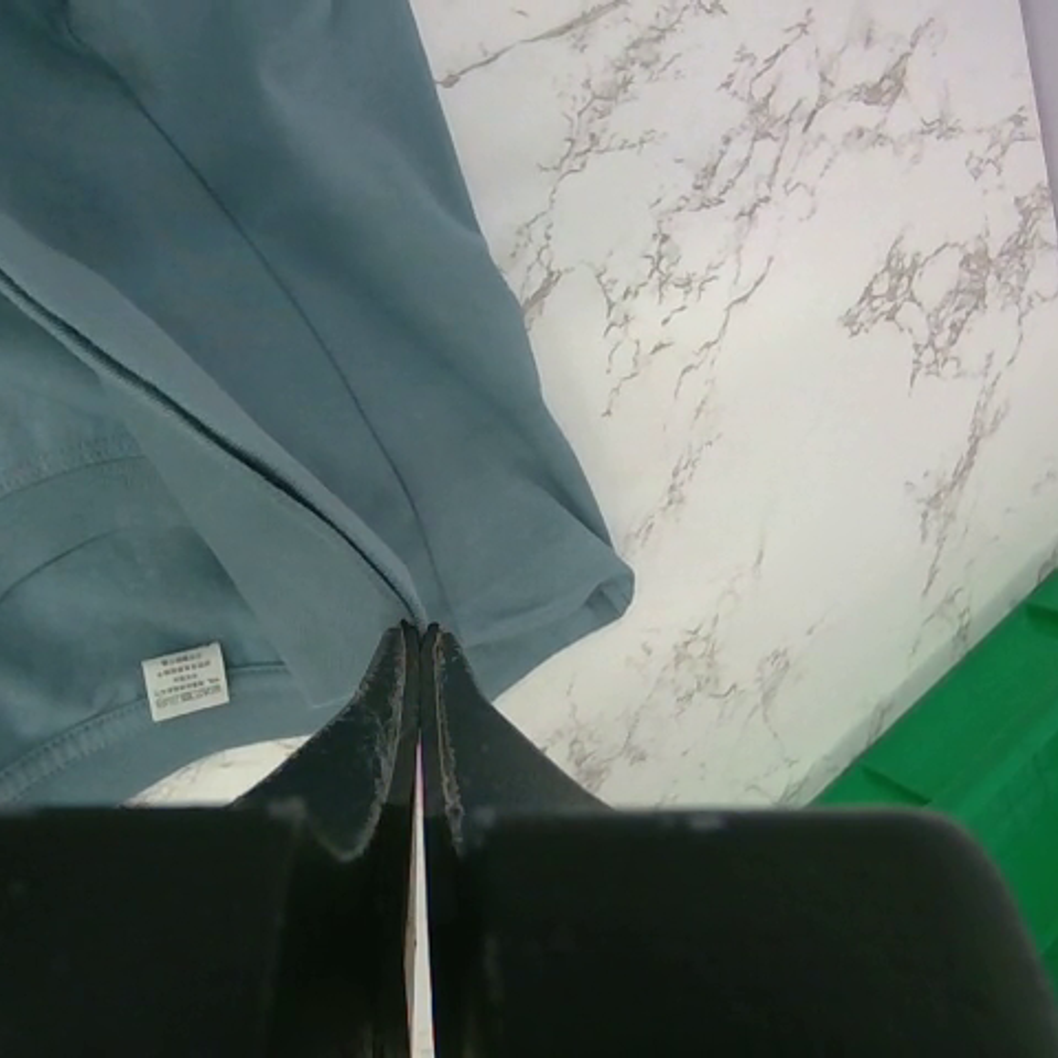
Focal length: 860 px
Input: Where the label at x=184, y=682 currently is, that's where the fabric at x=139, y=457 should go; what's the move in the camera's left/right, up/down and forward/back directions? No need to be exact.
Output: right 1 centimeter / down 7 centimeters / forward 2 centimeters
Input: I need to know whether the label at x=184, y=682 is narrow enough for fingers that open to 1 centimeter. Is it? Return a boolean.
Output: false
